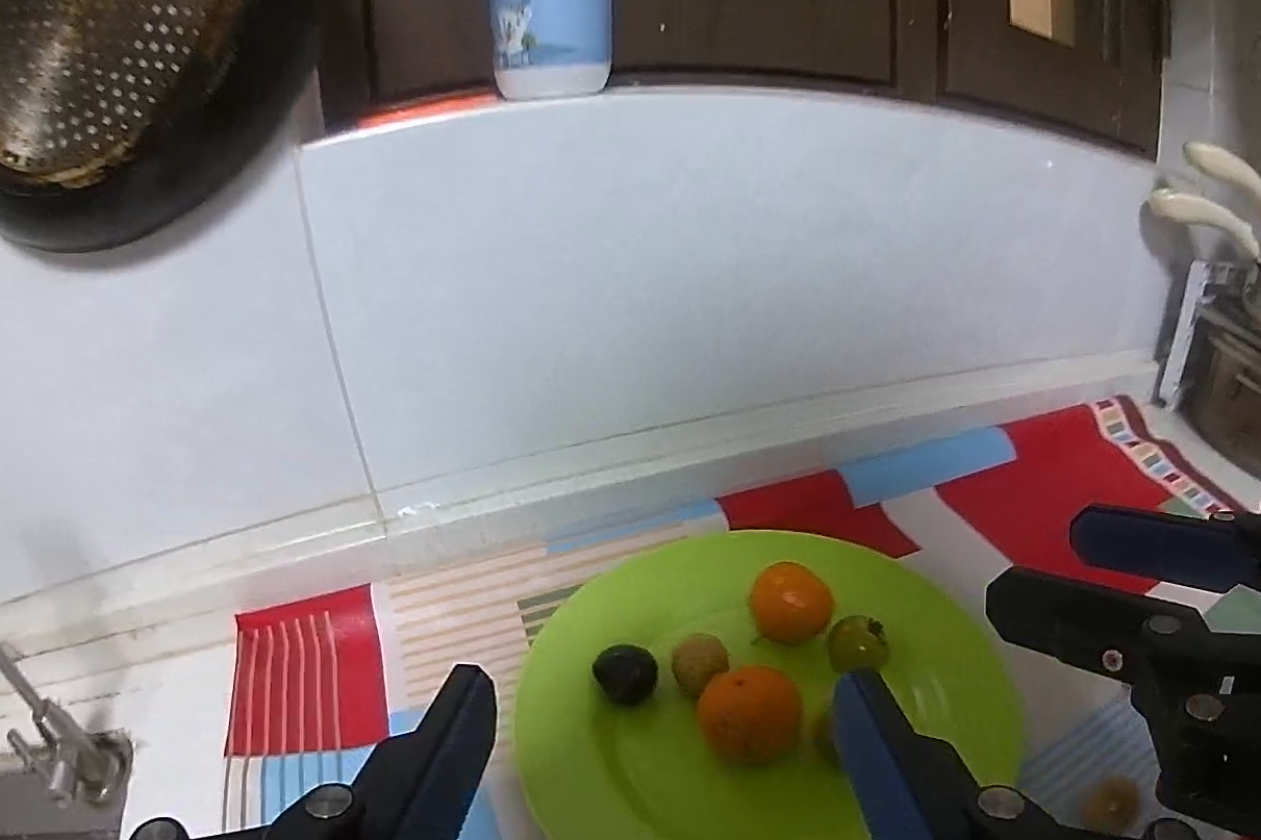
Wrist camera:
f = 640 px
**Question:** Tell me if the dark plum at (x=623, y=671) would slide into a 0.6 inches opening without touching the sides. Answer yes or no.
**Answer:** No.

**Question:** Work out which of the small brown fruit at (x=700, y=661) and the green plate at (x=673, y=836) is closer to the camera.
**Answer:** Looks like the green plate.

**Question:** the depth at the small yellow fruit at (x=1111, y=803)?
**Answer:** Approximately 19.1 centimeters.

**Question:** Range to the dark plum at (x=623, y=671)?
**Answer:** Around 26.4 centimeters.

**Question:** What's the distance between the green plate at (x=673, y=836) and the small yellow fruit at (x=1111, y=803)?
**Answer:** That's roughly 17.8 centimeters.

